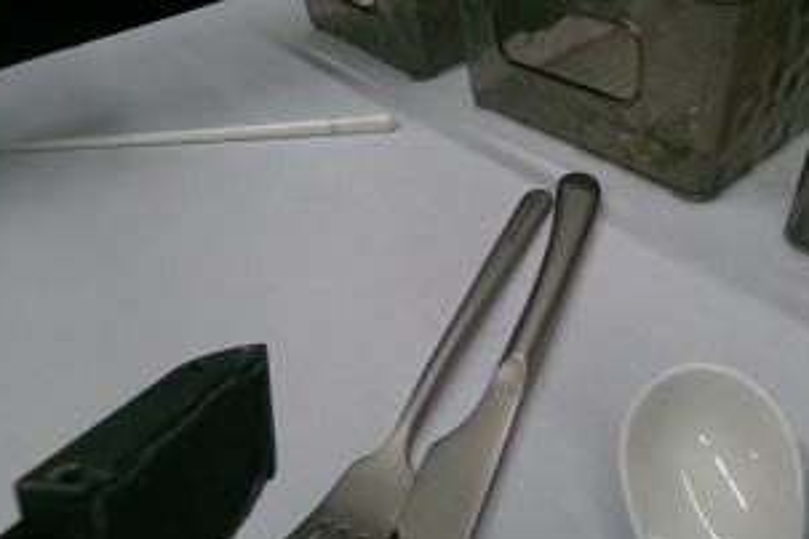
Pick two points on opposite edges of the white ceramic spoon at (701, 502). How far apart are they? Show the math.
Real span ≈ 3.8 cm
Edges: (628, 502), (802, 502)
Apparent span = 802 - 628 = 174 px
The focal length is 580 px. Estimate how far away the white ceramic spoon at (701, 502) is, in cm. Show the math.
Depth = focal length * real span / apparent span = 580 * 3.8 / 174 = 12.7 cm
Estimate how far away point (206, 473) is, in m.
0.071
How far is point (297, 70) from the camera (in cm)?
37.6
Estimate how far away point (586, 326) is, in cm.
19.1
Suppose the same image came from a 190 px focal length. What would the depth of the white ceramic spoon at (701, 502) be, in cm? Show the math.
Depth = focal length * real span / apparent span = 190 * 3.8 / 174 = 4.1 cm
